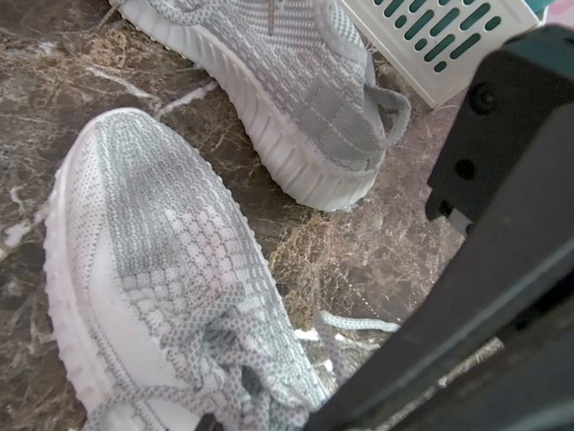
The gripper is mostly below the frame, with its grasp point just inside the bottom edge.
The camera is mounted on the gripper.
**Question:** How much more must the gripper move forward for its fingers to be level with the shoe at (231, 3)?
**Answer:** Approx. 134 mm.

**Question:** how far till the fingertips are even with the ribbed sole at (320, 187)
**Answer:** Approx. 119 mm.

**Question:** Relative to the gripper, how far over to the left or right is the shoe at (231, 3)?
**Answer:** Left 16 mm.

**Question:** Can you confirm the ribbed sole at (320, 187) lies to the right of the end effector?
**Answer:** Yes.

**Question:** Vertical misalignment, gripper frame, to the shoe at (231, 3): how much and which way?
**Answer:** Up 112 mm.

**Question:** Say whether I should move up or down, in my camera's view, to point at the ribbed sole at (320, 187).
**Answer:** Up.

